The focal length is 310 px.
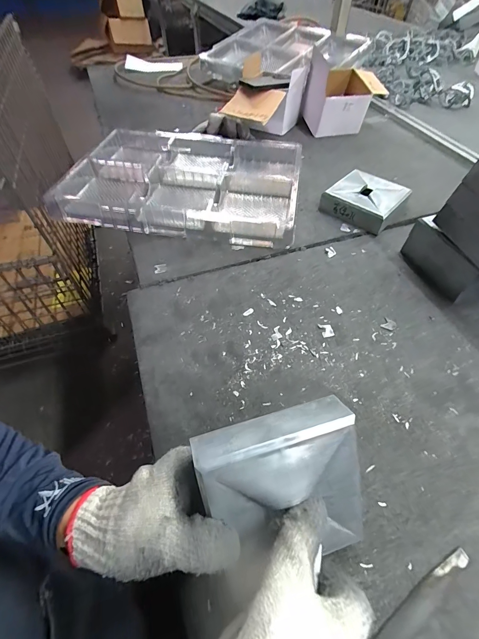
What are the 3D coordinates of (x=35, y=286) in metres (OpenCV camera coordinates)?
(-0.640, -0.104, 0.966)

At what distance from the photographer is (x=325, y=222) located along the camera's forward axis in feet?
1.980

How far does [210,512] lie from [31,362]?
1.183m

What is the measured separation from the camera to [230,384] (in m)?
0.396

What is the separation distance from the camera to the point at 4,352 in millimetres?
1120

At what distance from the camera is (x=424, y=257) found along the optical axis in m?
0.515

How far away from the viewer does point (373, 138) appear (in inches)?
32.92

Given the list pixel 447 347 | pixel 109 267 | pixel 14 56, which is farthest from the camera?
pixel 109 267

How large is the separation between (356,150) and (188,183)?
0.460 metres

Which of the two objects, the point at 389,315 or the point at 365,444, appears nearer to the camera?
the point at 365,444

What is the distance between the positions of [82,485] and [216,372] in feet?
0.619

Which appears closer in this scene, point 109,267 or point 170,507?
point 170,507

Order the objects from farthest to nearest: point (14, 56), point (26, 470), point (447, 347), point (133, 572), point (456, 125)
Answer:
1. point (14, 56)
2. point (456, 125)
3. point (447, 347)
4. point (26, 470)
5. point (133, 572)

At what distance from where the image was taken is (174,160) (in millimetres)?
748

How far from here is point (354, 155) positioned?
78.5cm

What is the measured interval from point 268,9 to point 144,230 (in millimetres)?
1870

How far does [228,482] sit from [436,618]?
0.732 feet

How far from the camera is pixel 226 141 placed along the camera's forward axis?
706 millimetres

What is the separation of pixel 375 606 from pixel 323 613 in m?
0.132

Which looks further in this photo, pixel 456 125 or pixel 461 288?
pixel 456 125

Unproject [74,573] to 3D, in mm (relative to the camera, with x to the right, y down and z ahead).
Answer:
(-179, 275, 334)

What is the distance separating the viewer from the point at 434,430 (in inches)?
14.21

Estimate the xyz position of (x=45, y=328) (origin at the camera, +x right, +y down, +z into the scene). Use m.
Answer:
(-0.727, 0.032, 1.158)
